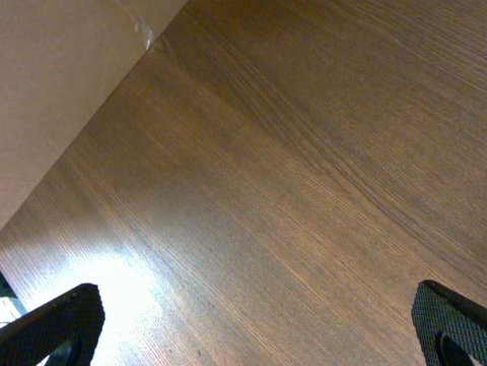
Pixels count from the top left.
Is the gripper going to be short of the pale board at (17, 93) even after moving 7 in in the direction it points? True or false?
True

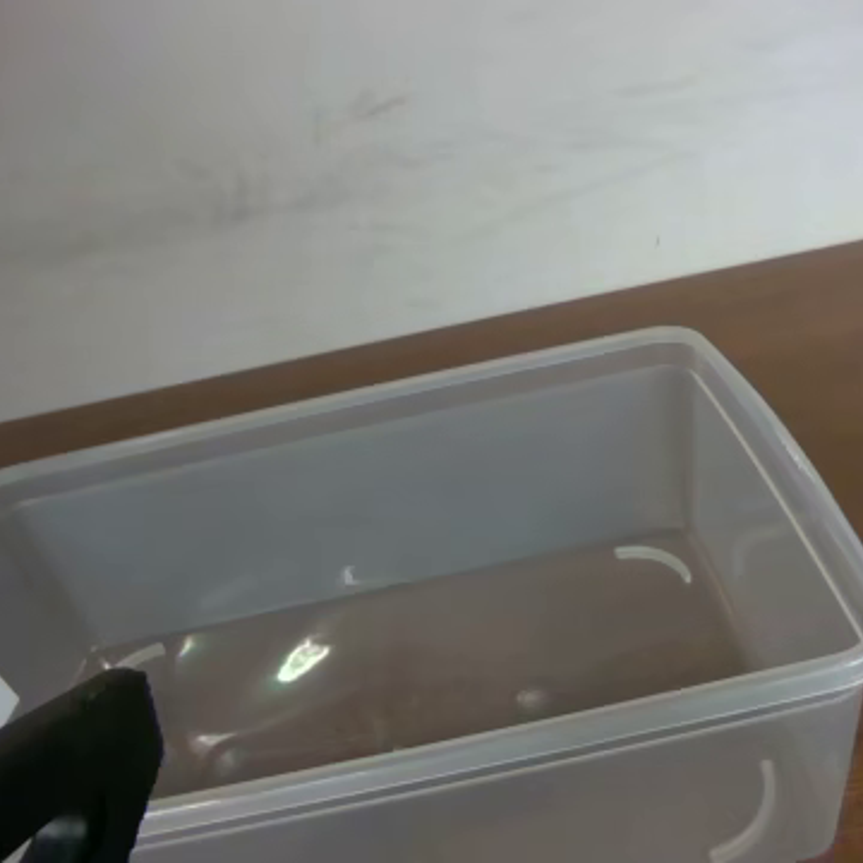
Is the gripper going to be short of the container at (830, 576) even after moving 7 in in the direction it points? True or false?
False

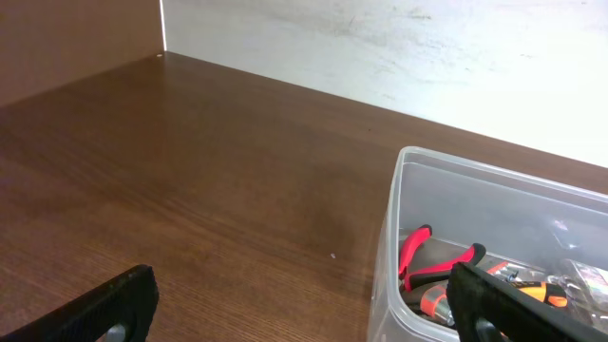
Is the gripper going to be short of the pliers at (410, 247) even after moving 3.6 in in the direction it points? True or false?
True

